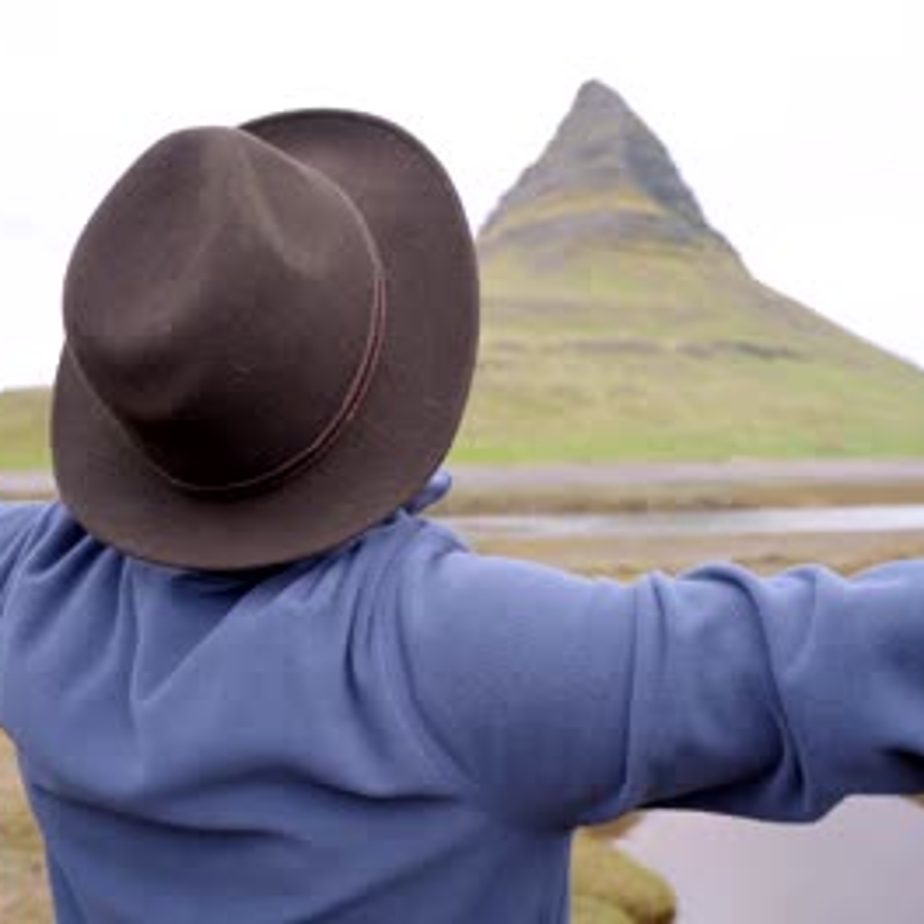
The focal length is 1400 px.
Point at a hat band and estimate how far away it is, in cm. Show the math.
Location: (323, 435)
Edges: (197, 495), (383, 341)
Apparent size = sqrt((383 - 197)^2 + (495 - 341)^2) = 241 px
Real size ≈ 14.8 cm
Depth = focal length * real size / apparent size = 1400 * 14.8 / 241 = 86.0 cm
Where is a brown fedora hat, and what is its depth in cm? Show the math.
Location: (264, 341)
Edges: (124, 551), (404, 131)
Apparent size = sqrt((404 - 124)^2 + (551 - 131)^2) = 505 px
Real size ≈ 30.7 cm
Depth = focal length * real size / apparent size = 1400 * 30.7 / 505 = 85.1 cm
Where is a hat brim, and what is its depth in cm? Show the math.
Location: (383, 414)
Edges: (159, 561), (456, 194)
Apparent size = sqrt((456 - 159)^2 + (561 - 194)^2) = 472 px
Real size ≈ 31.0 cm
Depth = focal length * real size / apparent size = 1400 * 31.0 / 472 = 91.9 cm
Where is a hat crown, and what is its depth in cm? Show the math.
Location: (225, 309)
Edges: (208, 131), (239, 491)
Apparent size = sqrt((239 - 208)^2 + (491 - 131)^2) = 361 px
Real size ≈ 21.3 cm
Depth = focal length * real size / apparent size = 1400 * 21.3 / 361 = 82.6 cm
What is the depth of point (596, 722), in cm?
72.9
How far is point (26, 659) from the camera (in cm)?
87.7
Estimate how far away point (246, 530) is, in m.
0.848
